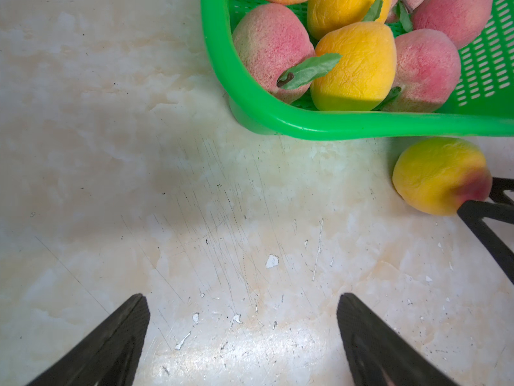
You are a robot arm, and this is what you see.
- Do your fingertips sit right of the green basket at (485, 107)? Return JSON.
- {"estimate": false}
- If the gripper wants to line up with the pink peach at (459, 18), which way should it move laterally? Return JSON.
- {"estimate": "right"}
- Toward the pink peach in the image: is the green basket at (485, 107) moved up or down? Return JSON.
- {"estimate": "up"}
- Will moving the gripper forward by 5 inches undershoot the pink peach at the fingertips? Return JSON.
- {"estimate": true}
